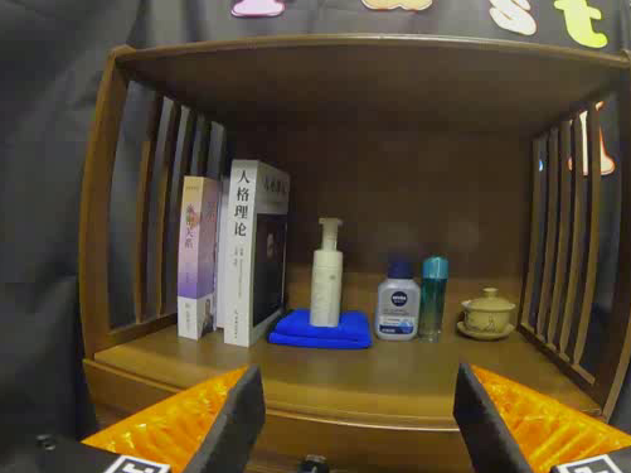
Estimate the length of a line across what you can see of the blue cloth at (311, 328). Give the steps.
Physical size ≈ 12.5 cm
Opposite edges: (274, 327), (368, 330)
Apparent size = √((368 − 274)² + (330 − 327)²) = 94 px
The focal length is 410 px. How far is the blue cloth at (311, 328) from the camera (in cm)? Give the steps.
Distance = focal length × physical size ÷ apparent size = 410 × 12.5 ÷ 94 = 54.5 cm
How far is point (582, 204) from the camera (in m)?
0.451
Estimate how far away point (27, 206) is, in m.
0.700
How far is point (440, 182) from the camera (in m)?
0.666
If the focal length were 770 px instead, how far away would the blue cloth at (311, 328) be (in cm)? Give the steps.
Distance = focal length × physical size ÷ apparent size = 770 × 12.5 ÷ 94 = 102.4 cm
